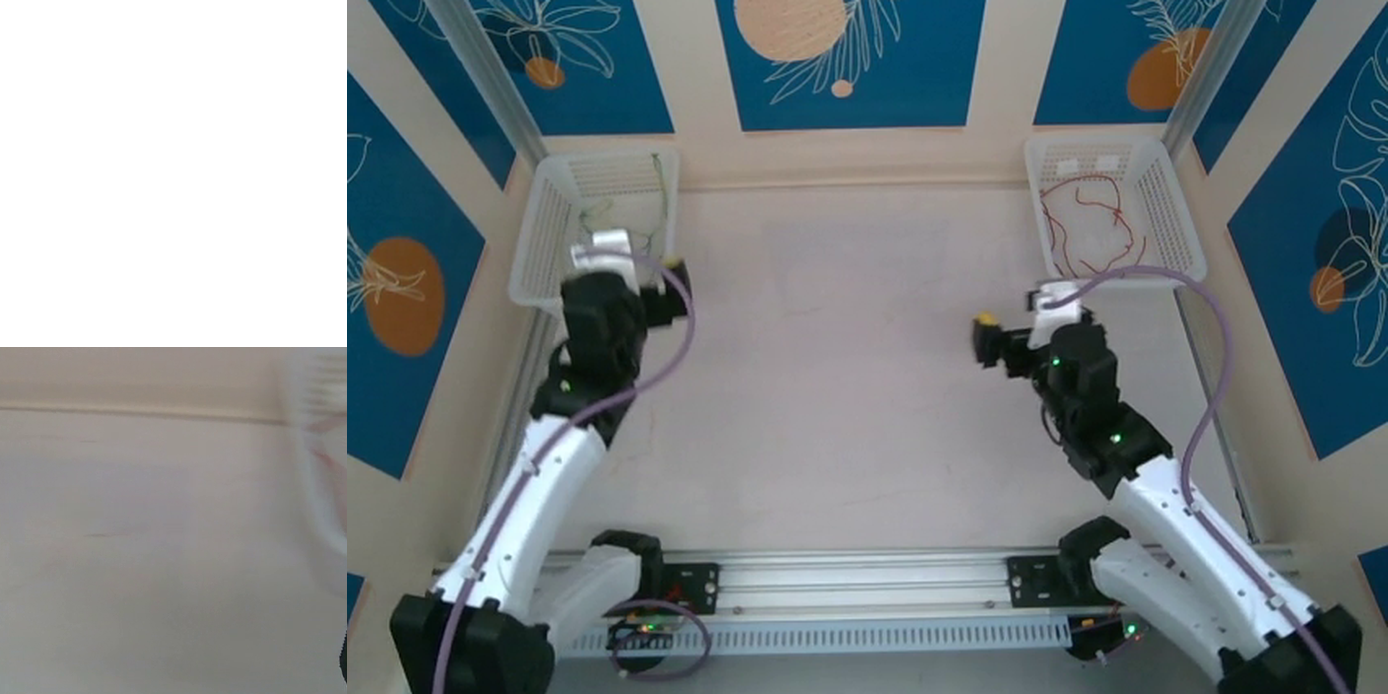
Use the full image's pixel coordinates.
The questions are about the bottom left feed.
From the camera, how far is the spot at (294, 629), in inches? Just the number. 13.5
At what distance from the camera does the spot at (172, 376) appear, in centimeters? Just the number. 54.7
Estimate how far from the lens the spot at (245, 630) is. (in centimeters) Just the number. 34.2
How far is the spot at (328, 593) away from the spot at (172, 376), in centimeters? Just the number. 35.6
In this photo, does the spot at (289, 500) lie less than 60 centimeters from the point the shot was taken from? yes
